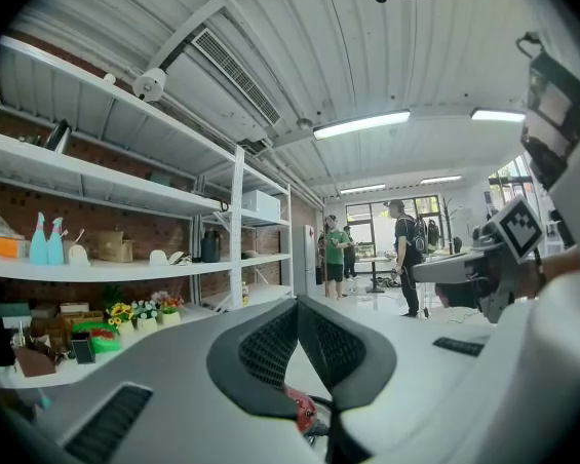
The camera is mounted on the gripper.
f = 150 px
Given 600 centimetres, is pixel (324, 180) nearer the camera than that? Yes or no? yes
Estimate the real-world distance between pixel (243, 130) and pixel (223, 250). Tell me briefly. 149.3 centimetres or so.
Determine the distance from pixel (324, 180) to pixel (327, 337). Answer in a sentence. They're about 413.0 centimetres apart.
